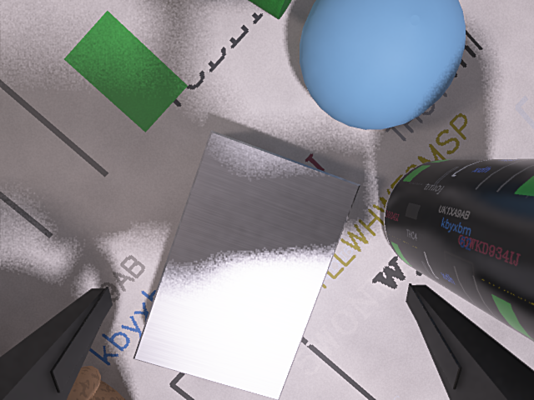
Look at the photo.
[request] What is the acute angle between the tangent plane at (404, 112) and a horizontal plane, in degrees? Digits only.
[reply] 62
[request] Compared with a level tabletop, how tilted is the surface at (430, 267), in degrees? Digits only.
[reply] 90
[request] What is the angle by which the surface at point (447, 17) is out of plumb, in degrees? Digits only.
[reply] 67
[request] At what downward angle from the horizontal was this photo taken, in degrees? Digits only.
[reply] 82
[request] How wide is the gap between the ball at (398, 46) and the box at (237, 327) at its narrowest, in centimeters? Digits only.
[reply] 2
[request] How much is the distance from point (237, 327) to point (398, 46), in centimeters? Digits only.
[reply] 12
